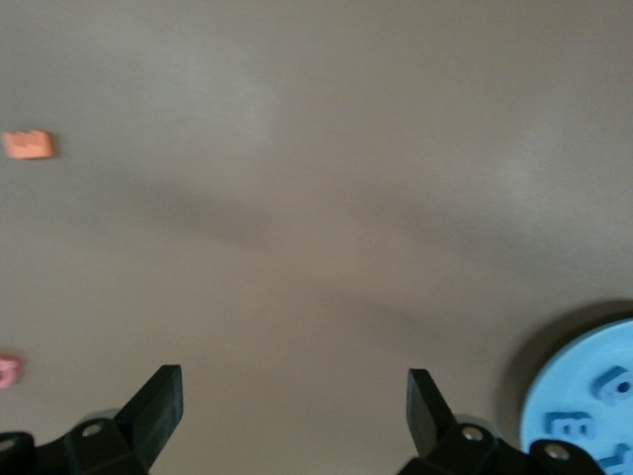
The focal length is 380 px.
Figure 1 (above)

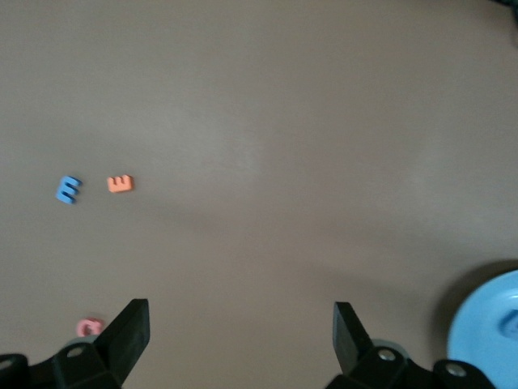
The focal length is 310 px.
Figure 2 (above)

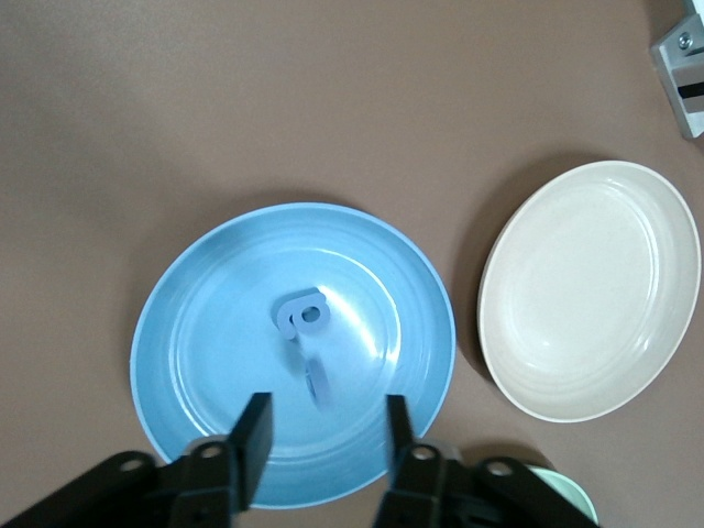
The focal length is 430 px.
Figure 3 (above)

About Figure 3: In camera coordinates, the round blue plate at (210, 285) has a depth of 9.8 inches.
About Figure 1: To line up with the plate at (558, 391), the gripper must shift right.
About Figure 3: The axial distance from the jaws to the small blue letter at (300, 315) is 4.0 inches.
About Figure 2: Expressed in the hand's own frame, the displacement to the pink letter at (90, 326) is 9.4 inches left, 5.8 inches down and 10.8 inches forward.
